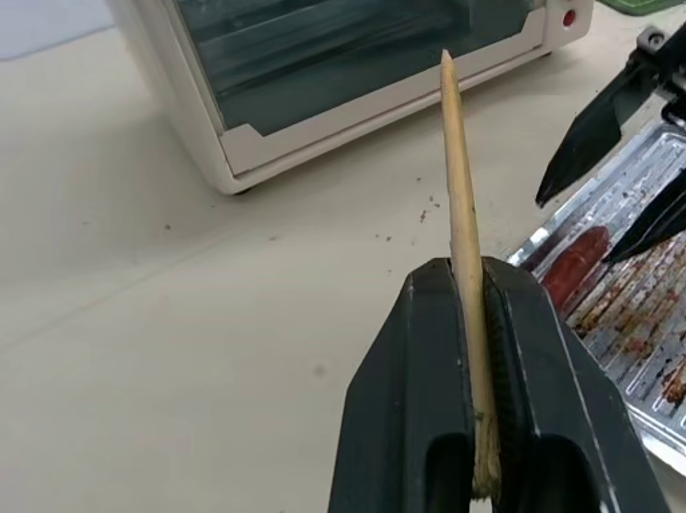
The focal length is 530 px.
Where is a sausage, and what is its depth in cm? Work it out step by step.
Location: (589, 249)
Opposite edges: (561, 252), (588, 273)
Apparent size = sqrt((588 - 561)**2 + (273 - 252)**2) = 34 px
Physical size ~ 1.8 cm
Depth = focal length * physical size / apparent size = 530 * 1.8 / 34 = 28.1 cm
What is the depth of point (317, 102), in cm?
32.8
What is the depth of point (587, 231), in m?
0.302
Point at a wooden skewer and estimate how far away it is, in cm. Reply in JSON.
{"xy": [467, 258], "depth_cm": 9.0}
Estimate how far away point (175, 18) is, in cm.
26.0
